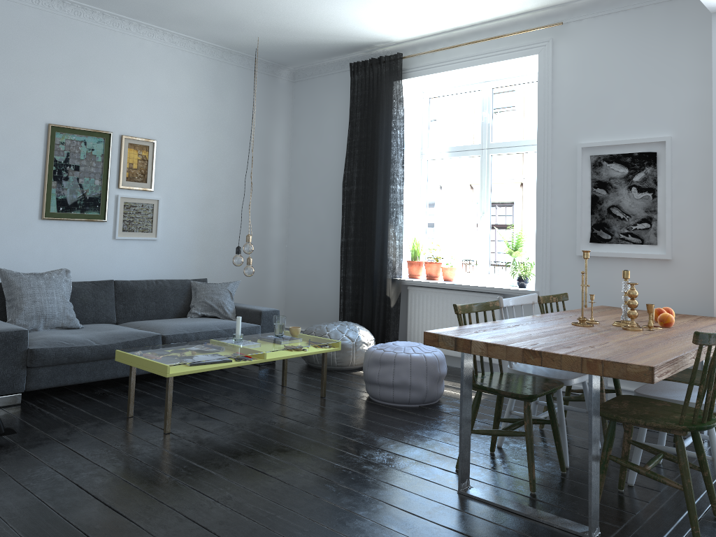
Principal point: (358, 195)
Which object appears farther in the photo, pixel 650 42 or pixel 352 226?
pixel 352 226

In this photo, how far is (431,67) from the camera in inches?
234

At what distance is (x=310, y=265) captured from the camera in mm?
6903

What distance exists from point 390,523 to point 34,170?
13.7 feet

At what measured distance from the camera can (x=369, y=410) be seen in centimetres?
414

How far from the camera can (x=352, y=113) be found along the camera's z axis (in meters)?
6.46

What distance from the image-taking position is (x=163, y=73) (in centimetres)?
605

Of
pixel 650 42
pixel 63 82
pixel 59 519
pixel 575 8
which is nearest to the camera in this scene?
pixel 59 519

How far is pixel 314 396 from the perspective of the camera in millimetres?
4426

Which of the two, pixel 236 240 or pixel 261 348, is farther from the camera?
pixel 261 348

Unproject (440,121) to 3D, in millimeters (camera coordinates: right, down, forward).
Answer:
(862, -774, 6459)

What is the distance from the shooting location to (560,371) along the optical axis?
3.44m

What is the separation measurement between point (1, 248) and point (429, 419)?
11.9ft

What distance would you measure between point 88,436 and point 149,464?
1.97 ft

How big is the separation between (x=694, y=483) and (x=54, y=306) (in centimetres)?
423

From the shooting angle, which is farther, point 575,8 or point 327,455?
point 575,8

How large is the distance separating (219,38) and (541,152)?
3327 mm

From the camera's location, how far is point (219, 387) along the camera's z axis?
15.1 ft

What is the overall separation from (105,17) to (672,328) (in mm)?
5148

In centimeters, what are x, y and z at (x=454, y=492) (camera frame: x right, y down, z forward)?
(44, 136, 281)

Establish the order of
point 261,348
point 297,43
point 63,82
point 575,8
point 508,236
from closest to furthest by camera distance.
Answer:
point 575,8, point 63,82, point 508,236, point 297,43, point 261,348

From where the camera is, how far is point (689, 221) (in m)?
4.36

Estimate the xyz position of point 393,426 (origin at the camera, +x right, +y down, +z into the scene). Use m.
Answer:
(0.22, 1.42, 3.77)
